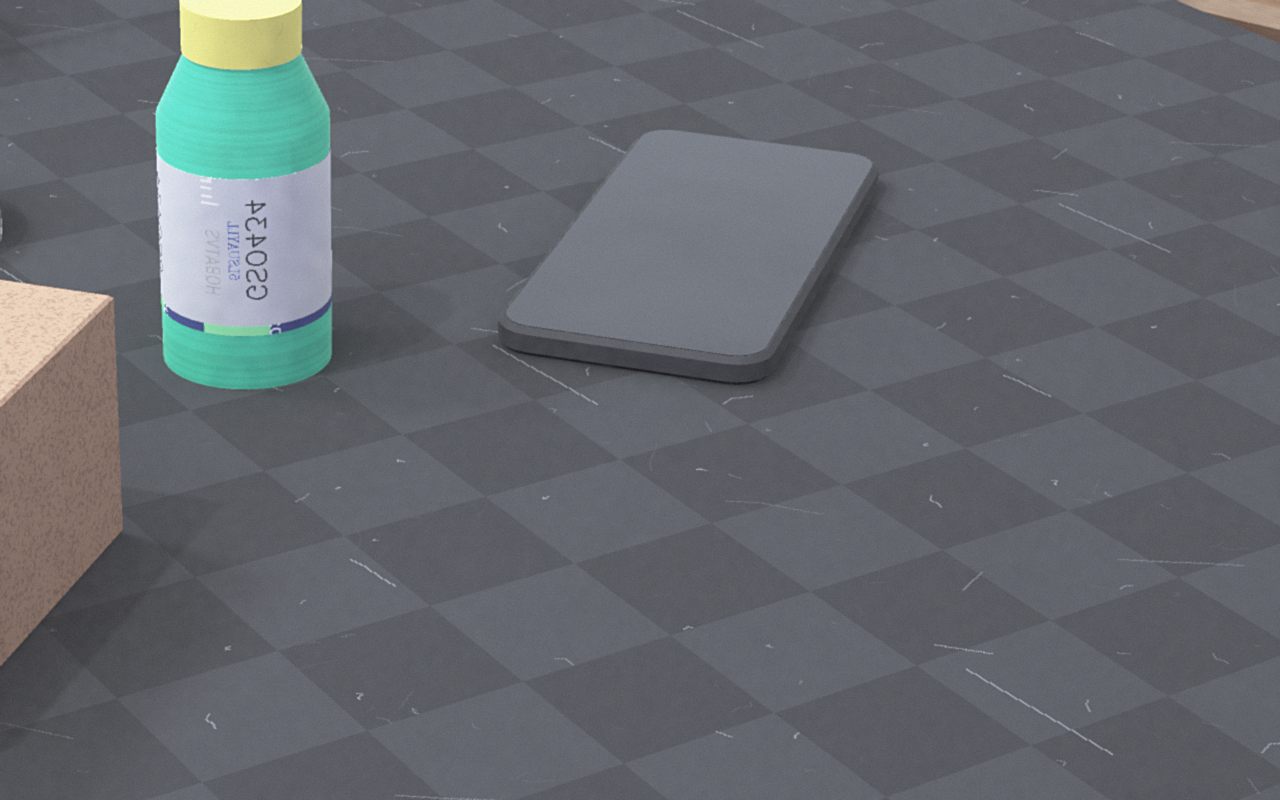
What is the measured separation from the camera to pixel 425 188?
0.98 meters

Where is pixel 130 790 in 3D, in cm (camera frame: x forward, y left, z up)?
(68.0, 10.4, -8.0)

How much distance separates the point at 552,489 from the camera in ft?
2.65

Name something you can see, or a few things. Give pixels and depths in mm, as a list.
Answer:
- phone (693, 258): 916 mm

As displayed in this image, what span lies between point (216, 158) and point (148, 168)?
165 mm

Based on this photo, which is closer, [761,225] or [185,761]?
[185,761]

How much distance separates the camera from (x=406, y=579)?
2.507 feet

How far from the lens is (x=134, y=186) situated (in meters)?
0.97

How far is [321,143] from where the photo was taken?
0.84 metres

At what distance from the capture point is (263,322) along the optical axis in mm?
844

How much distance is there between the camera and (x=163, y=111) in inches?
32.80

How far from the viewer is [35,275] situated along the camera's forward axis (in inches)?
35.89

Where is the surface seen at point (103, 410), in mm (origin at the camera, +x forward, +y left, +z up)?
(758, 122, -2)

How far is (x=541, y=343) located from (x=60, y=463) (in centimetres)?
17.1

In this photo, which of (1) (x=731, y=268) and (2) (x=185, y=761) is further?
(1) (x=731, y=268)

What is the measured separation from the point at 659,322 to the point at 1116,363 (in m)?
0.12

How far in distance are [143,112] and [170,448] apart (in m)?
0.23

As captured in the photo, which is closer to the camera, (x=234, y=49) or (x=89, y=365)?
(x=89, y=365)
